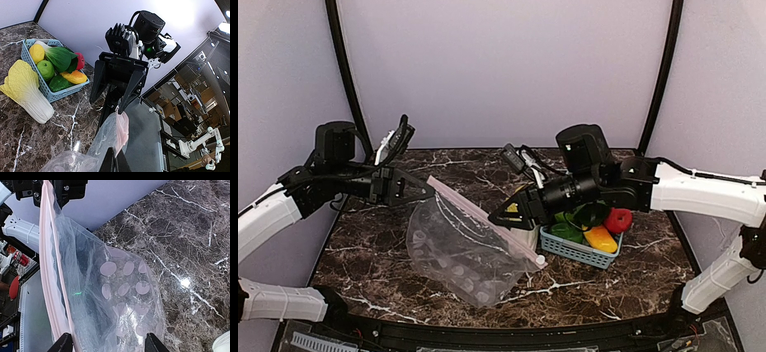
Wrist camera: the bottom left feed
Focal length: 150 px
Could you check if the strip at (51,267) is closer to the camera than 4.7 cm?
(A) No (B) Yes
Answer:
A
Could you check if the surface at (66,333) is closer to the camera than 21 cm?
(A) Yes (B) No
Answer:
A
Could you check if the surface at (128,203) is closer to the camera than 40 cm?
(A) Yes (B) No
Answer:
B
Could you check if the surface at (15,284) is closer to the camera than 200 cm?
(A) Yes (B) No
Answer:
A
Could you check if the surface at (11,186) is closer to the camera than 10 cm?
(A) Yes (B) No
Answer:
B
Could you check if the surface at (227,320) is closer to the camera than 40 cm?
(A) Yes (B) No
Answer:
A
